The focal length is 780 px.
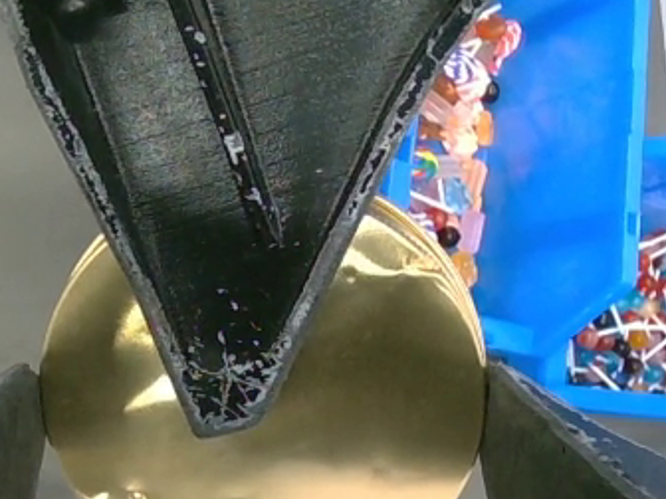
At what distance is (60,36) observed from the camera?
0.112 m

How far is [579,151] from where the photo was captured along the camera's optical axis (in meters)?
0.437

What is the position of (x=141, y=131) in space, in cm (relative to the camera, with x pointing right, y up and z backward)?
(-3.0, 1.8, -11.9)

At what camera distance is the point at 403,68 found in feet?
0.381

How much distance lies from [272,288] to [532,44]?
0.411 metres

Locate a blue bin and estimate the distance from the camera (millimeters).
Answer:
[581,54], 454 millimeters

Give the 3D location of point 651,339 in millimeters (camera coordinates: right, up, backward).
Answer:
(214, -61, -535)

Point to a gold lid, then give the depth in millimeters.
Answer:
(314,490), 141 millimeters

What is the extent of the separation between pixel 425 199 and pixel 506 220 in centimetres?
5.5

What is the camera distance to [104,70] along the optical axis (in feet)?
0.381

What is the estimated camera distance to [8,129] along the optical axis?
14.05 inches

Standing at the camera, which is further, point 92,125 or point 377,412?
point 377,412

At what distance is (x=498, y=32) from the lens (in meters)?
0.492

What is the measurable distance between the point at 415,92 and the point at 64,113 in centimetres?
5.0

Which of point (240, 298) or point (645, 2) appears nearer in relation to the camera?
point (240, 298)

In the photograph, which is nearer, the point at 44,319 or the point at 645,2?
the point at 44,319

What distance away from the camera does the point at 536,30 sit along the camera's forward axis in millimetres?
493

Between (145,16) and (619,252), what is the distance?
0.330m

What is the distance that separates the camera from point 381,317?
13.5cm
